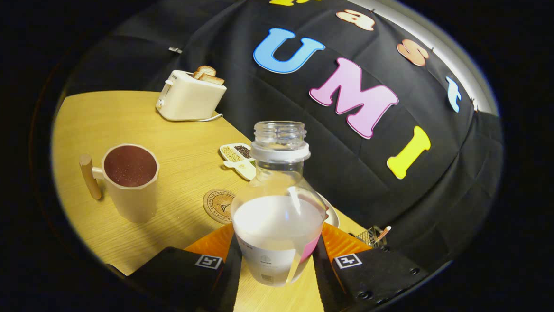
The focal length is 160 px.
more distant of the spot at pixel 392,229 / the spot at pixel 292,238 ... The spot at pixel 392,229.
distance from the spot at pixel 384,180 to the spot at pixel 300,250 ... 75.3 centimetres.
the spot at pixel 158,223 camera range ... 16.2 centimetres.
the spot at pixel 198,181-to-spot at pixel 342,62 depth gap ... 24.0 centimetres.
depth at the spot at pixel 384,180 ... 62.6 centimetres.
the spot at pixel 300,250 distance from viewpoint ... 8.1 centimetres.
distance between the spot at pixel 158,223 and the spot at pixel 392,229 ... 103.6 centimetres.
